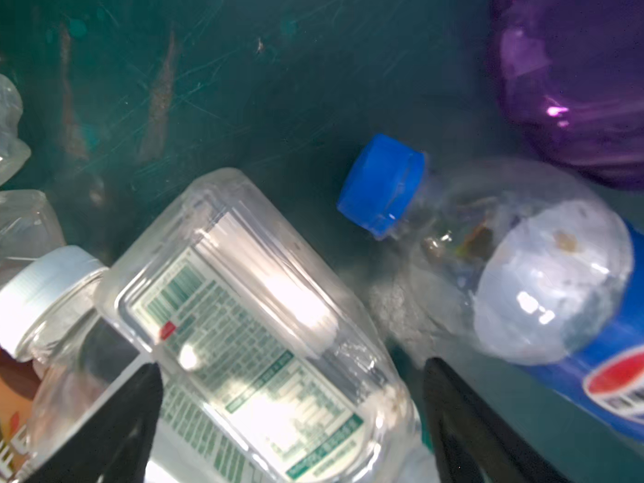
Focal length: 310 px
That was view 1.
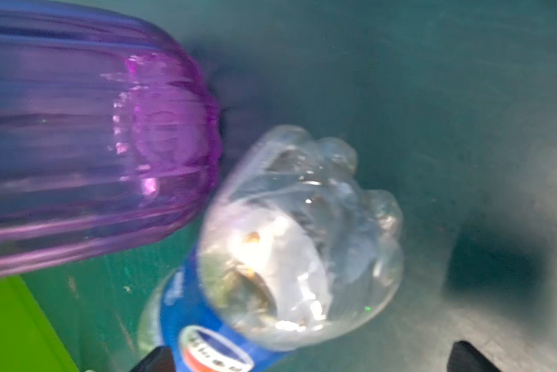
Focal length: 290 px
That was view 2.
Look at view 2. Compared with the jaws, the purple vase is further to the left in the image.
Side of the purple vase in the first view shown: right.
